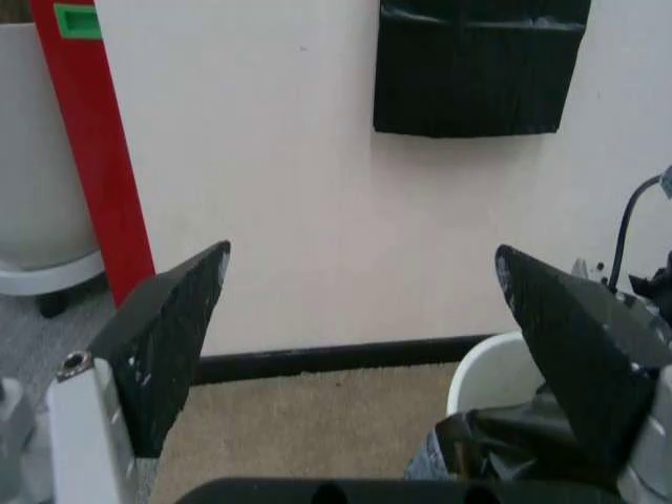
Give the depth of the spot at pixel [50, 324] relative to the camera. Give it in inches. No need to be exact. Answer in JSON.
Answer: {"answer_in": 33}
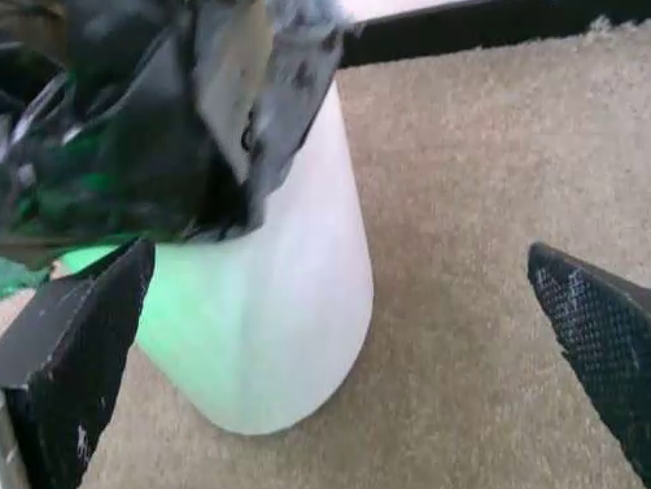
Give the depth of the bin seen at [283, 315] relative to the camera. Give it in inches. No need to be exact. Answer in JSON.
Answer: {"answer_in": 12}
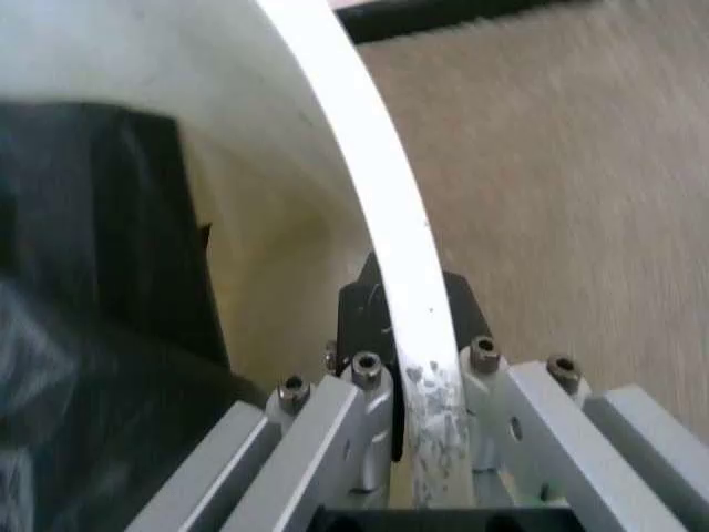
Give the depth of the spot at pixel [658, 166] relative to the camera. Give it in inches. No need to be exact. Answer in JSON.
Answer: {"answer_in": 15}
